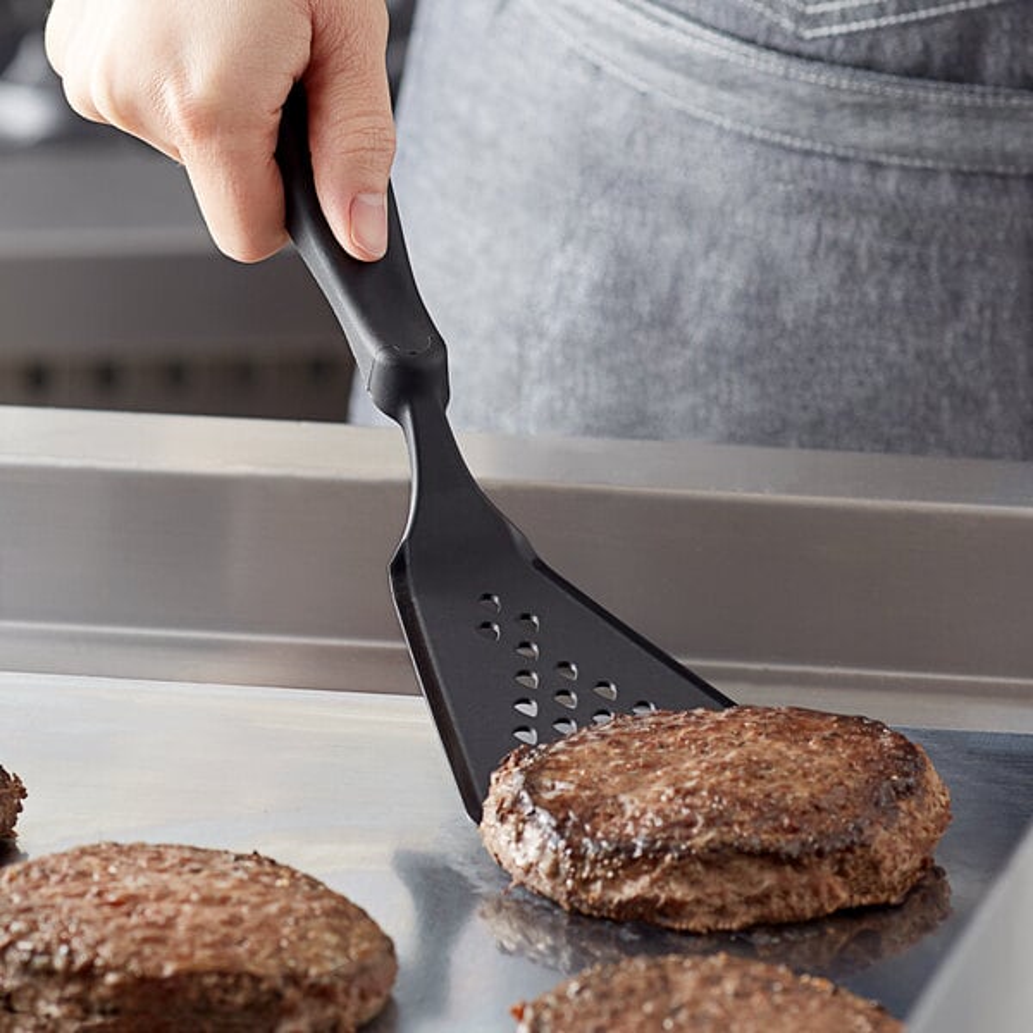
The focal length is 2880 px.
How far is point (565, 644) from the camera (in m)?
0.687
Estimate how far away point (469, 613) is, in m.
0.692
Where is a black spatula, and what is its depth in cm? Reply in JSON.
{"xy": [463, 541], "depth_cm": 70.4}
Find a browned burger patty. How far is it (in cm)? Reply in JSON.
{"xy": [718, 816], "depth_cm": 62.0}
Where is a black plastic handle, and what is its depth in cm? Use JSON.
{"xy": [362, 286], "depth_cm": 72.4}
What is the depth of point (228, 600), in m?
0.779
